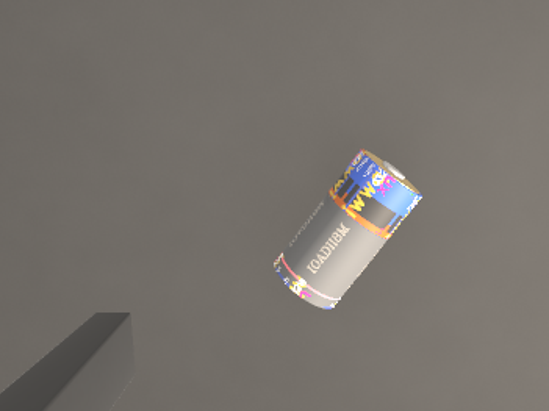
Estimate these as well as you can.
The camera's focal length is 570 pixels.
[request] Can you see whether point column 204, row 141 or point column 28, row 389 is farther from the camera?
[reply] point column 204, row 141
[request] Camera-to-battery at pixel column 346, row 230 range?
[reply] 7.1 inches
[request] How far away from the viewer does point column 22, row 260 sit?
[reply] 8.9 inches
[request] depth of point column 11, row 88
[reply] 8.3 inches
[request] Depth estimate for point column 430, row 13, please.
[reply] 7.3 inches
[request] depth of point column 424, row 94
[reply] 7.5 inches
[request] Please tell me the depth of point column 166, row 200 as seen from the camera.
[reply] 8.4 inches
